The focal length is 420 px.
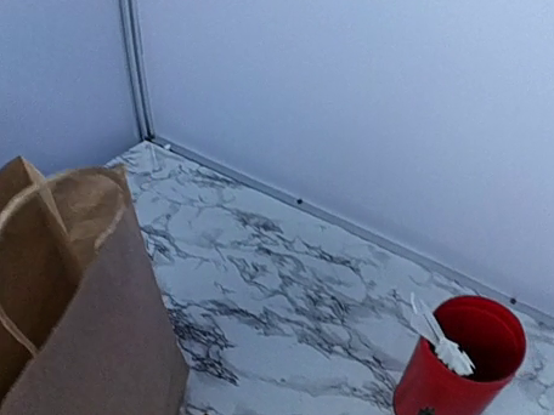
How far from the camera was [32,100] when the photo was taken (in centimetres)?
70.7

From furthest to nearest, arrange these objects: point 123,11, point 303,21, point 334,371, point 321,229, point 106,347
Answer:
point 123,11 → point 321,229 → point 303,21 → point 334,371 → point 106,347

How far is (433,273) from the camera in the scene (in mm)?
610

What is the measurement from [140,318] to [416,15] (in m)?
0.462

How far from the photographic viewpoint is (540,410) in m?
0.417

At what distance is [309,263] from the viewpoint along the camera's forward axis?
632 mm

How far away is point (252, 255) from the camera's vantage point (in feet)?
2.116

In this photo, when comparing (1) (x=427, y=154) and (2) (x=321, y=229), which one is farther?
(2) (x=321, y=229)

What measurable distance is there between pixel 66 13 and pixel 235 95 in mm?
383

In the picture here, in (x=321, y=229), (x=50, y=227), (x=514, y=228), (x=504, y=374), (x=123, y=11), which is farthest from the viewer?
(x=123, y=11)

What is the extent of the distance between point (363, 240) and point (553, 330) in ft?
1.112

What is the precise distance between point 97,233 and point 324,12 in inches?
16.96

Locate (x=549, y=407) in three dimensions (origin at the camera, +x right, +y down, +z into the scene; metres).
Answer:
(0.352, 0.259, 0.420)

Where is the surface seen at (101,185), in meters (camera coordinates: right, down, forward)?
(-0.130, -0.017, 0.293)

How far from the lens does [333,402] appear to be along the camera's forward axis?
45.6 centimetres

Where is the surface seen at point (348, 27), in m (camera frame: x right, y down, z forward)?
(0.095, -0.251, 0.541)

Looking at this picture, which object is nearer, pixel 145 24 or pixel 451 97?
pixel 451 97

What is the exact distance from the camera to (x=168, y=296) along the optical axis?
0.581m

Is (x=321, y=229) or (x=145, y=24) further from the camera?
(x=145, y=24)

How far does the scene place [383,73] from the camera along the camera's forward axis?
1.789ft

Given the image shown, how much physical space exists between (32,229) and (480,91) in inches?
20.20

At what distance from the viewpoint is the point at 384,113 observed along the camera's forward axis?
22.69 inches

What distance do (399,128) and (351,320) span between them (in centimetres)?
27.9
